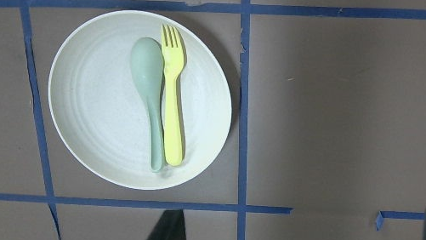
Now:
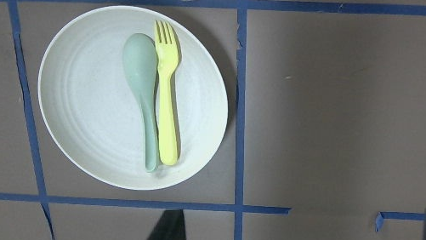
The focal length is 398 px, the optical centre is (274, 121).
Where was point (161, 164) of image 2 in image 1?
[166, 165]
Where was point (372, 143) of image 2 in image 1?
[372, 143]
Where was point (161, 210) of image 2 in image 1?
[163, 210]
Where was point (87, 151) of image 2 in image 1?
[94, 151]
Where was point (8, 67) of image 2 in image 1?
[19, 70]
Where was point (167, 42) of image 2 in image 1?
[173, 45]
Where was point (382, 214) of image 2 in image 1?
[382, 213]
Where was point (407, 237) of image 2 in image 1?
[407, 237]
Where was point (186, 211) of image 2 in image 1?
[188, 211]
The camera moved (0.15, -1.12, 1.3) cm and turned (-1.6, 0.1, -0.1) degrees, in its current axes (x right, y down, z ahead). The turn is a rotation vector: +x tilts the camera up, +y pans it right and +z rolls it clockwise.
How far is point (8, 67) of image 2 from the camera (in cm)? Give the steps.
In image 1: (19, 70)
Lens distortion: small
Without the rotation = (19, 70) rotated by (1.6, -0.1, 0.1) degrees = (17, 58)
Disparity in x = 17 − 8 = 9 px, too small to triangulate
Depth ≈ 43.2 cm
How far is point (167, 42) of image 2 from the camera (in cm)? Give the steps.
In image 1: (173, 45)
Lens distortion: small
Without the rotation = (173, 45) rotated by (1.6, -0.1, 0.1) degrees = (172, 33)
Disparity in y = 33 − 42 = -9 px, too small to triangulate
Depth ≈ 40.6 cm
